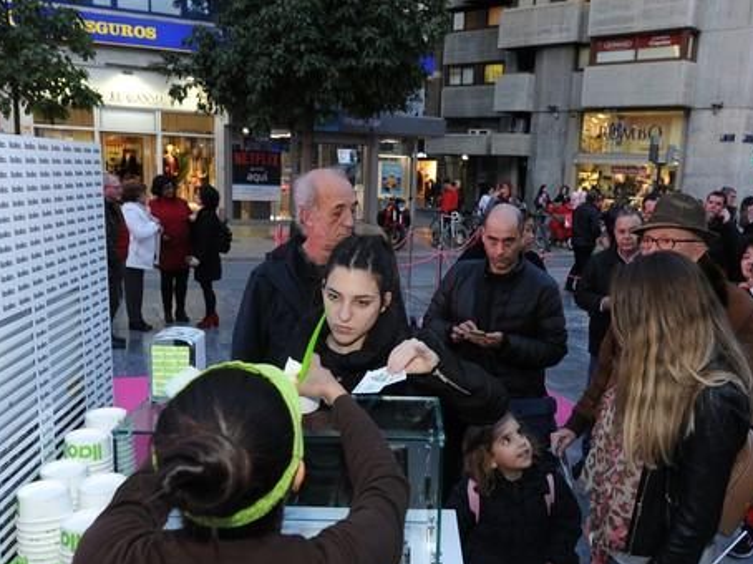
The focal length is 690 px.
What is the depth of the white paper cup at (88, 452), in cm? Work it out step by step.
Edges: (63, 450), (113, 450)
Real size ~ 14.2 cm
Apparent size = 113 - 63 = 50 px
Depth = focal length * real size / apparent size = 690 * 14.2 / 50 = 196.0 cm
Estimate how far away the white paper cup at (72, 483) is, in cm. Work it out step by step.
Edges: (73, 458), (73, 510)
Real size ~ 13.8 cm
Apparent size = 510 - 458 = 52 px
Depth = focal length * real size / apparent size = 690 * 13.8 / 52 = 183.1 cm
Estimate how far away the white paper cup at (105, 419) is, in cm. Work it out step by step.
Edges: (84, 416), (127, 416)
Real size ~ 13.4 cm
Apparent size = 127 - 84 = 43 px
Depth = focal length * real size / apparent size = 690 * 13.4 / 43 = 215.0 cm
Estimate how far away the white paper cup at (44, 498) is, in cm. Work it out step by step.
Edges: (16, 502), (71, 502)
Real size ~ 13.6 cm
Apparent size = 71 - 16 = 55 px
Depth = focal length * real size / apparent size = 690 * 13.6 / 55 = 170.6 cm
